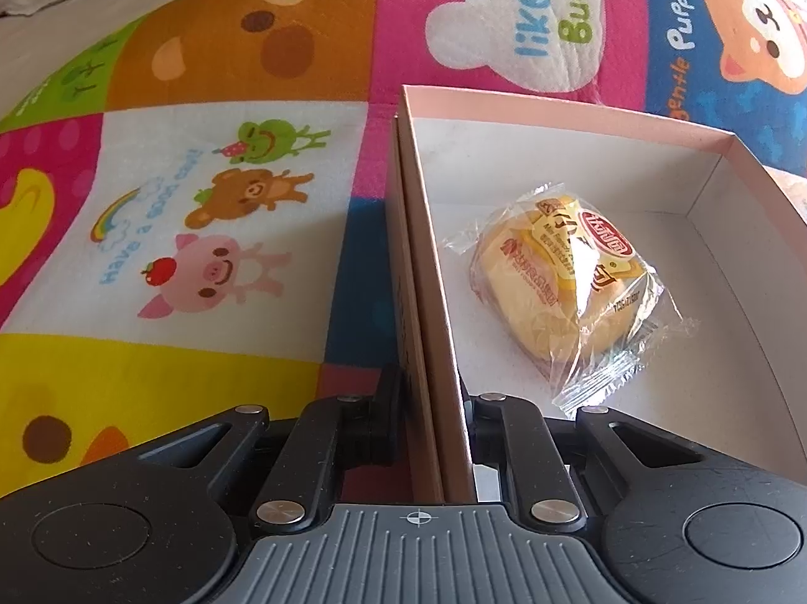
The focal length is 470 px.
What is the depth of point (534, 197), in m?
0.20
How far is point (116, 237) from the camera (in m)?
0.22
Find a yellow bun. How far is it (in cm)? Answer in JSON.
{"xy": [538, 307], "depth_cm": 16.8}
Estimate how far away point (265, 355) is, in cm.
17.2
